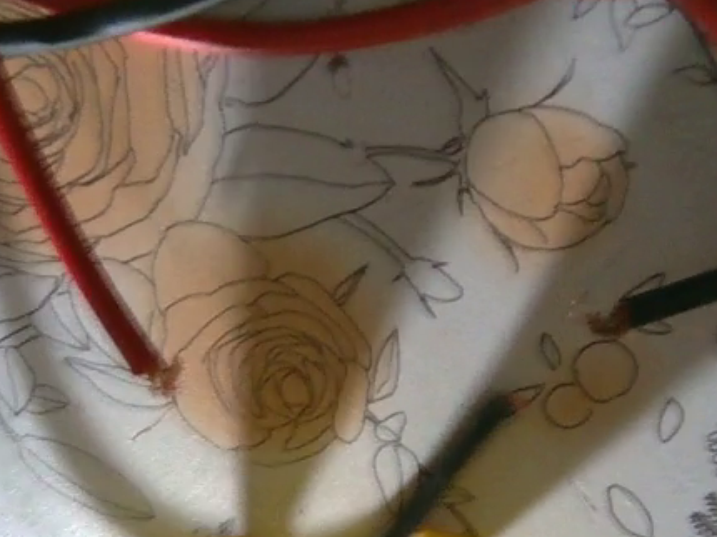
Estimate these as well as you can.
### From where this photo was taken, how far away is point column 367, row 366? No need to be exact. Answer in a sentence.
I'd say 8 cm.

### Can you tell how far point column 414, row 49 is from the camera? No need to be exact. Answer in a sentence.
The depth is 7 cm.

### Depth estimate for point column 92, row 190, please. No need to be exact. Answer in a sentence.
It's about 7 cm away.

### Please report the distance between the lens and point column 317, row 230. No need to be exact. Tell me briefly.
Maybe 7 cm.

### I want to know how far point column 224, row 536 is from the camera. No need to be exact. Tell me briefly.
Close to 8 cm.

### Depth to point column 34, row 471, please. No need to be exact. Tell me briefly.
8 cm from the camera.

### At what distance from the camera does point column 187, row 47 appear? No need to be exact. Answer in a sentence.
The depth is 7 cm.

